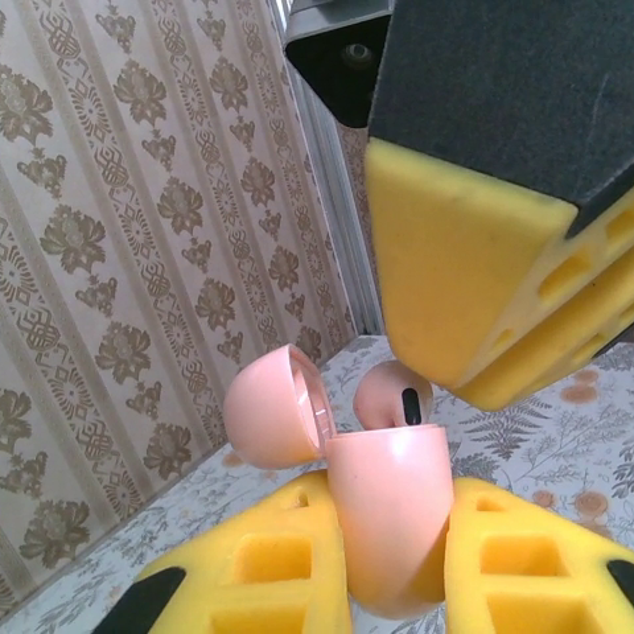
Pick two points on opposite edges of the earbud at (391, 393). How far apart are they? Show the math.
Actual size ~ 1.5 cm
Endpoints: (354, 398), (430, 389)
Apparent size = sqrt((430 - 354)**2 + (398 - 389)**2) = 77 px
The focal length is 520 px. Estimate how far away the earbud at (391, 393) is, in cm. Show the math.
Distance from the camera = focal length * actual size / apparent size = 520 * 1.5 / 77 = 10.1 cm
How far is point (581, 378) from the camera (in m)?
0.615
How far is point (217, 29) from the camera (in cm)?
69.1
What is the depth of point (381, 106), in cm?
7.7
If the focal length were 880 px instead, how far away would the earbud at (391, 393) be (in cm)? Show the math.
Distance from the camera = focal length * actual size / apparent size = 880 * 1.5 / 77 = 17.1 cm
